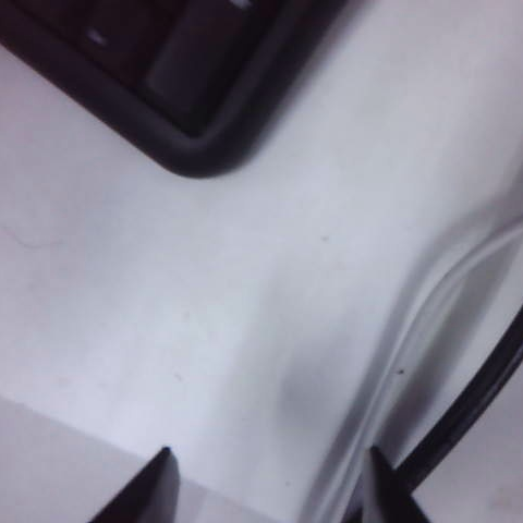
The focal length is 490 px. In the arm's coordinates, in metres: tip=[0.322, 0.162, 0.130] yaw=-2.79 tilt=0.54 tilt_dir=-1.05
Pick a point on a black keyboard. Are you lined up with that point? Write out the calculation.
Black keyboard: pixel (186, 76)
Going straight down, the gripper lands at: (303, 391)
Error right in the image ≈ -0.025 m
Error up in the image ≈ 0.080 m
Image right, in the arm's axes = (cos(yaw), sin(yaw)) = (cos(-2.79), sin(-2.79)) = (-0.939, -0.344)
Image up, in the arm's axes = (-sin(yaw), cos(yaw)) = (0.344, -0.939)
Move = error right × image right + error up × image up = -0.025 × (-0.939, -0.344) + 0.080 × (0.344, -0.939) = (0.051, -0.067) m
Goal = tip + move = (0.322, 0.162) + (0.051, -0.067) = (0.373, 0.095) m
Length of the move = √(0.051² + (-0.067)²) = 0.084 m
Lined up (within 0.02 m)? 0.084 ≥ 0.02, so no
